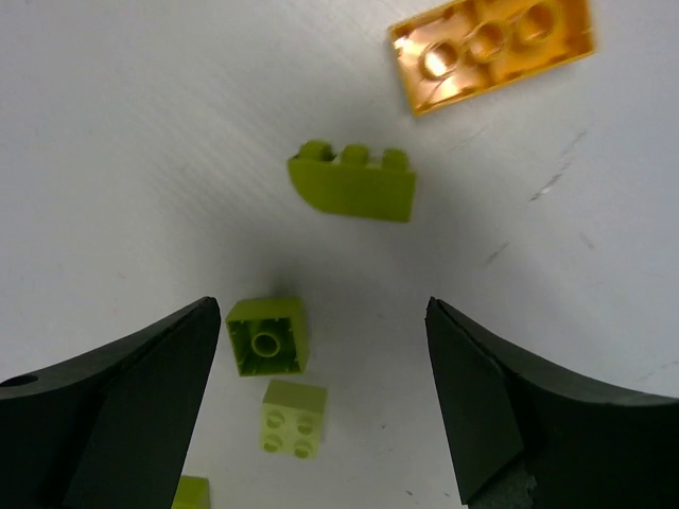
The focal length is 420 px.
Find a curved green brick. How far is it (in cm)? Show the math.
Position in the image: (355, 181)
Edges: (288, 173), (415, 187)
Size in the image = sqrt((415 - 288)^2 + (187 - 173)^2) = 128 px
Physical size: about 4.6 cm
Distance = focal length * physical size / size in the image = 420 * 4.6 / 128 = 15.1 cm
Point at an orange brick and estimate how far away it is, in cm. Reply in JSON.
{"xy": [490, 49], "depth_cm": 14.2}
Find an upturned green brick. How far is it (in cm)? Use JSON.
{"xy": [267, 336], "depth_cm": 19.7}
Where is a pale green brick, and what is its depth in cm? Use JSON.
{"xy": [293, 418], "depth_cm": 21.0}
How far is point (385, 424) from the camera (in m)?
0.229
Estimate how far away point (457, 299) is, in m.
0.198
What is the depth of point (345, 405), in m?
0.226
